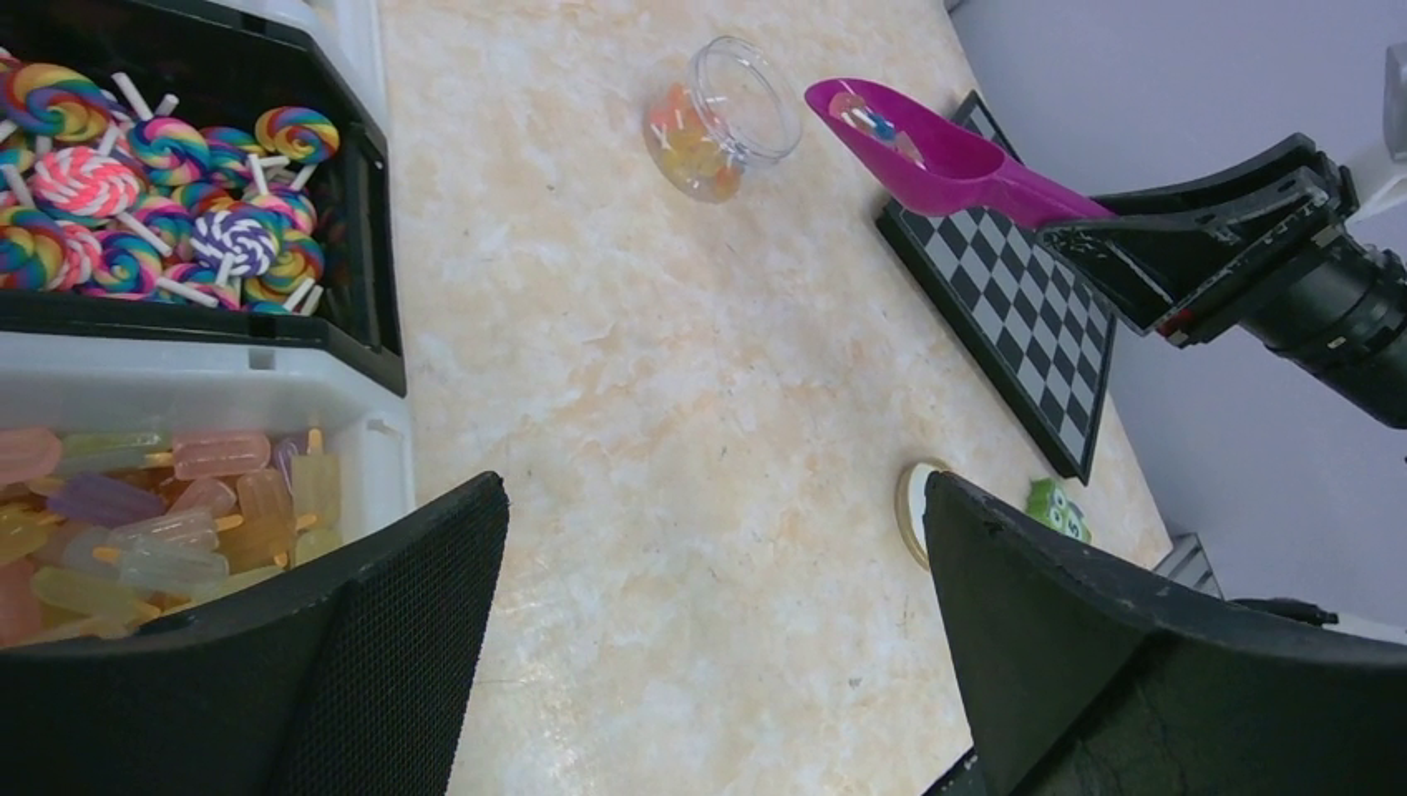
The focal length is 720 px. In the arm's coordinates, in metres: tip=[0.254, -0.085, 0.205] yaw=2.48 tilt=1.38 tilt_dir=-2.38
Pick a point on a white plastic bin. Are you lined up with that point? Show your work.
White plastic bin: pixel (80, 382)
Where the gripper would land if lowered vertically: (433, 618)
Error right in the image: about -0.122 m
Error up in the image: about 0.038 m
Image right, in the arm's axes = (cos(yaw), sin(yaw)) = (cos(2.48), sin(2.48)) = (-0.789, 0.614)
Image up, in the arm's axes = (-sin(yaw), cos(yaw)) = (-0.614, -0.789)
Move = error right * image right + error up * image up = -0.122 * (-0.789, 0.614) + 0.038 * (-0.614, -0.789) = (0.073, -0.105) m
New position = tip + move = (0.254, -0.085) + (0.073, -0.105) = (0.327, -0.190) m
Distance to move = sqrt(0.073^2 + (-0.105)^2) = 0.128 m
Lined up (within 0.02 m)? 0.128 >= 0.02, so no
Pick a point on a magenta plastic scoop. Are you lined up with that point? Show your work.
Magenta plastic scoop: pixel (964, 174)
Where the gripper would land if lowered vertically: (433, 618)
Error right in the image: about 0.208 m
Error up in the image: about 0.242 m
Image right, in the arm's axes = (cos(yaw), sin(yaw)) = (cos(2.48), sin(2.48)) = (-0.789, 0.614)
Image up, in the arm's axes = (-sin(yaw), cos(yaw)) = (-0.614, -0.789)
Move = error right * image right + error up * image up = 0.208 * (-0.789, 0.614) + 0.242 * (-0.614, -0.789) = (-0.313, -0.063) m
New position = tip + move = (0.254, -0.085) + (-0.313, -0.063) = (-0.059, -0.148) m
Distance to move = sqrt((-0.313)^2 + (-0.063)^2) = 0.319 m
Lined up (within 0.02 m)? 0.319 >= 0.02, so no
